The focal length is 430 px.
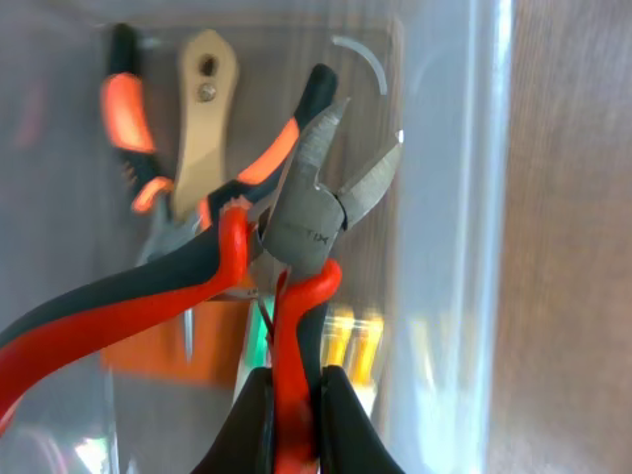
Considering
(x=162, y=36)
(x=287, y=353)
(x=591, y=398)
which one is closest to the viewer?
(x=287, y=353)

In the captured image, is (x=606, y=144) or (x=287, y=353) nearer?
(x=287, y=353)

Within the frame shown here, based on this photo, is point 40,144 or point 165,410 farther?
point 165,410

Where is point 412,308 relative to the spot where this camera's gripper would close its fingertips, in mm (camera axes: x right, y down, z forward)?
(56, 4, 136)

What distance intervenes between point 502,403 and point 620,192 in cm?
12.7

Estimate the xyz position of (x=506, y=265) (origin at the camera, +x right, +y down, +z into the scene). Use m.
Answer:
(0.100, 0.015, 0.227)

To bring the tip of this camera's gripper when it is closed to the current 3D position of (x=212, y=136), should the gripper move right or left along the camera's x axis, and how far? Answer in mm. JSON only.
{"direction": "left", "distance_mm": 46}

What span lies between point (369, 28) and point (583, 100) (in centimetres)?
11.2

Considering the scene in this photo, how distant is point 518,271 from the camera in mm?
228

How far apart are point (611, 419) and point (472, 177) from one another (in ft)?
0.516

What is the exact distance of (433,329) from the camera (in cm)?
23.2

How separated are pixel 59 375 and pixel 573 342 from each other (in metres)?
0.285

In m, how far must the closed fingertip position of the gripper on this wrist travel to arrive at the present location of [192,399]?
0.168

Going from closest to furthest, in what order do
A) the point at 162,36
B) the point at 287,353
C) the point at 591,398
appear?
the point at 287,353 → the point at 162,36 → the point at 591,398

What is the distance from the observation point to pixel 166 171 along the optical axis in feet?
0.696

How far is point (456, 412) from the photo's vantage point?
9.42 inches

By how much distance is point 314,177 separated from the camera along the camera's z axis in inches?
3.19

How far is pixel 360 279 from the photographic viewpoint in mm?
228

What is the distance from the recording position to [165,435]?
0.793 feet

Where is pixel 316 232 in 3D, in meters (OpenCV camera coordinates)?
(0.000, -0.001, 0.083)

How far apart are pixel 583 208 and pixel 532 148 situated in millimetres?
42

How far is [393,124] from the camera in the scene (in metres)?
0.217

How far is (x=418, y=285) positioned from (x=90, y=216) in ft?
0.585

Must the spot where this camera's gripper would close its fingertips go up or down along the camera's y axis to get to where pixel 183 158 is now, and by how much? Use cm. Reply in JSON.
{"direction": "up", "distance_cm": 7.2}

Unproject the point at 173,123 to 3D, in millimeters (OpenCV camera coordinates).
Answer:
(-73, -58, 216)

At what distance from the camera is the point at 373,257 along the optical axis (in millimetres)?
227
